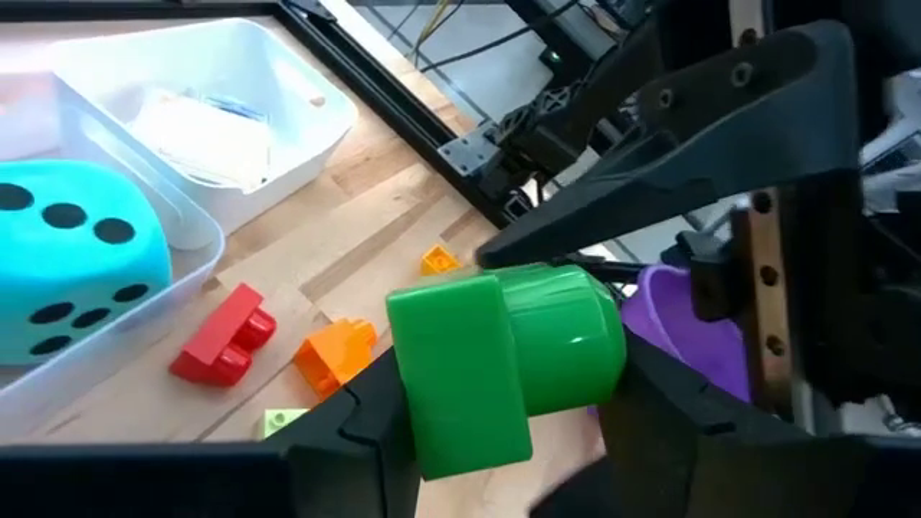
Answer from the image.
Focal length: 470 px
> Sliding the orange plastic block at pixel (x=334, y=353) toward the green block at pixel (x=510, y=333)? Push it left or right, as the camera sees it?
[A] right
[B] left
A
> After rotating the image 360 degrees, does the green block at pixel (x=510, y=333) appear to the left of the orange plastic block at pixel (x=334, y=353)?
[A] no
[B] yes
A
